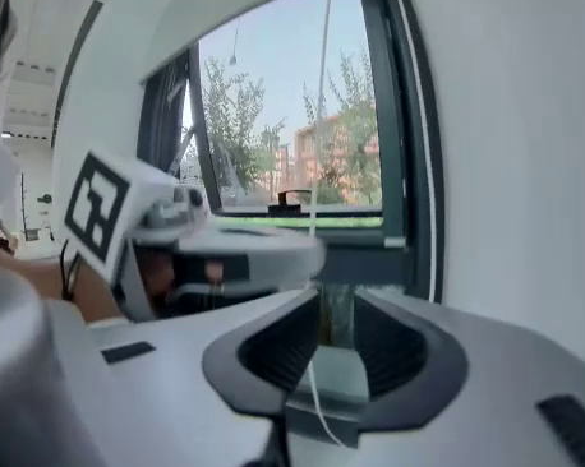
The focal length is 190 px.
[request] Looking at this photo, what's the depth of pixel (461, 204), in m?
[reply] 0.145 metres
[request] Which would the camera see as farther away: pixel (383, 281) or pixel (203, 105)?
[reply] pixel (203, 105)
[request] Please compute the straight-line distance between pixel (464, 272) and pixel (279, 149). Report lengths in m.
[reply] 0.544 metres
